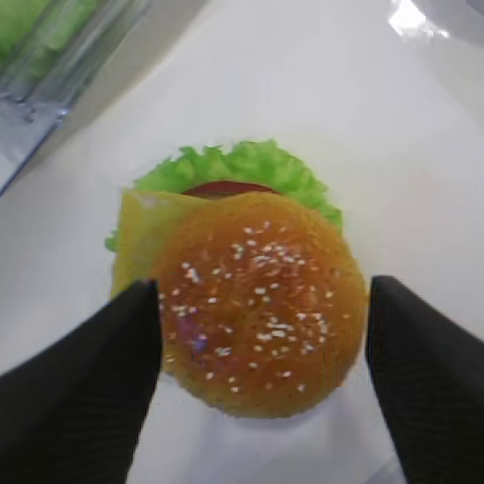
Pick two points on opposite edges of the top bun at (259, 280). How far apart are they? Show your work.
Real size ~ 8.6 cm
Edge pixels: (249, 194), (276, 416)
Size in the image = sqrt((276 - 249)**2 + (416 - 194)**2) = 224 px
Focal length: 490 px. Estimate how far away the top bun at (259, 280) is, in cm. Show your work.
Depth = focal length * real size / size in the image = 490 * 8.6 / 224 = 18.8 cm
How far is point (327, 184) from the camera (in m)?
0.252
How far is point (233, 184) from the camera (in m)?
0.235
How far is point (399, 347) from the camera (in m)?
0.098
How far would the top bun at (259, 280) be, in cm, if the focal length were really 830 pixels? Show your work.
Depth = focal length * real size / size in the image = 830 * 8.6 / 224 = 31.9 cm
